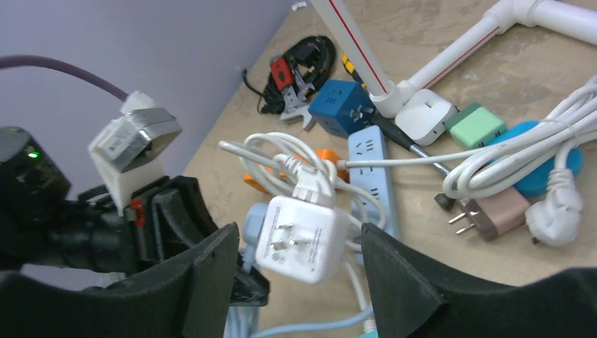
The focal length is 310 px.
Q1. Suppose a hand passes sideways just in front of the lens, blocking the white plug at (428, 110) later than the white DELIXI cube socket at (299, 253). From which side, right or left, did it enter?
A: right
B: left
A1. B: left

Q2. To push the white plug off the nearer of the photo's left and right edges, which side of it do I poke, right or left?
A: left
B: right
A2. A: left

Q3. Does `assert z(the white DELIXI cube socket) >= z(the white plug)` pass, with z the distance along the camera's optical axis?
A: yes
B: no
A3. B: no

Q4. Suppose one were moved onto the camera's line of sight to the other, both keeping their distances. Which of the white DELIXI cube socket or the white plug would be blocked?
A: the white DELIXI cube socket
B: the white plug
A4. B: the white plug

